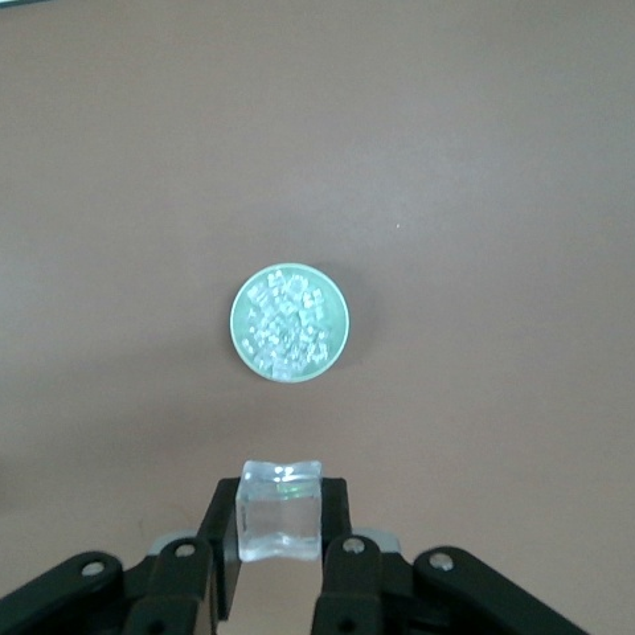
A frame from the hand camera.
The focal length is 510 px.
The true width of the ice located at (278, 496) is 0.9 in.
